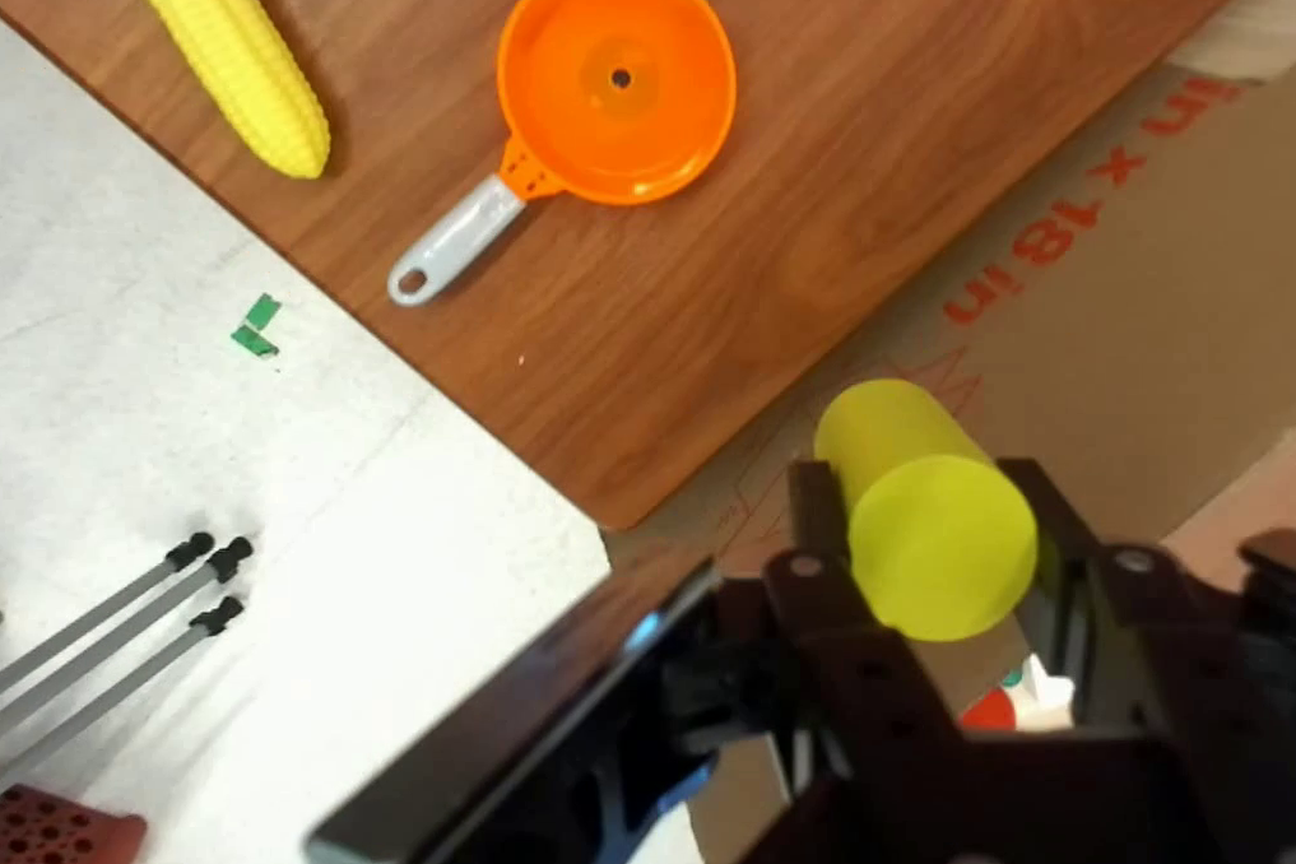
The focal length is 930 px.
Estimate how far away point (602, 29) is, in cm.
36.5
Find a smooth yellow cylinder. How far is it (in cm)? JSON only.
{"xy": [943, 524], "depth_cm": 14.4}
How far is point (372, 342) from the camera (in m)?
1.07
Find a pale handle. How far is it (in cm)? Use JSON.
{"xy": [479, 218], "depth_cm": 35.6}
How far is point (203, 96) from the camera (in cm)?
35.3
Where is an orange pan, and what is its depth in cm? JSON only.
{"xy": [614, 46], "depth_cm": 36.8}
